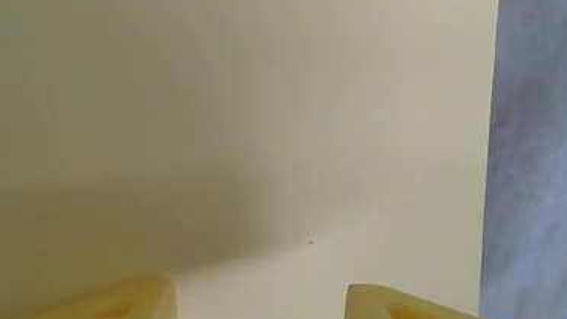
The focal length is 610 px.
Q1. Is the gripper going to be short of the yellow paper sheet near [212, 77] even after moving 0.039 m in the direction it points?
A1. No.

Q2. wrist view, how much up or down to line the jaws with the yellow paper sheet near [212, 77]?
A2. Up by 0.032 m.

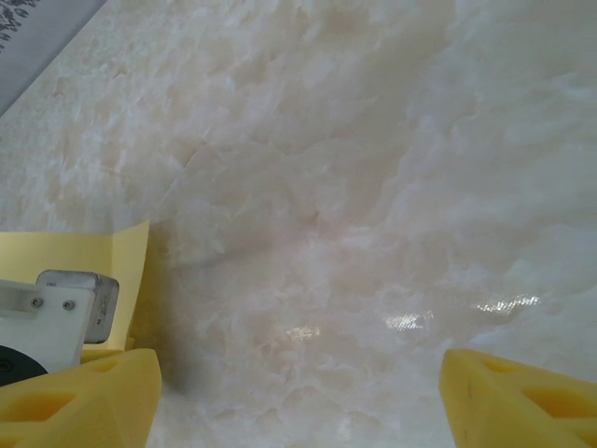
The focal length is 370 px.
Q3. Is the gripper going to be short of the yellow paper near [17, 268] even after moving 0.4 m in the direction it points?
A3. No.

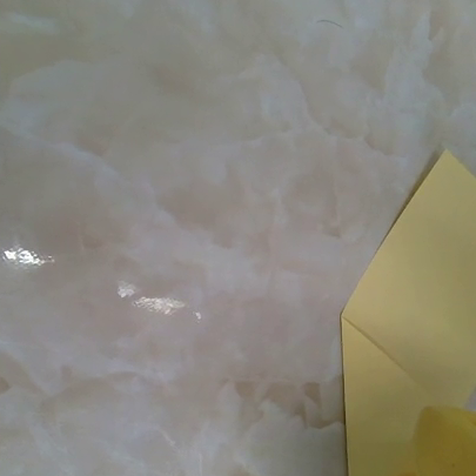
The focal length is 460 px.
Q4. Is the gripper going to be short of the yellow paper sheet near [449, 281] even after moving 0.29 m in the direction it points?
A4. No.

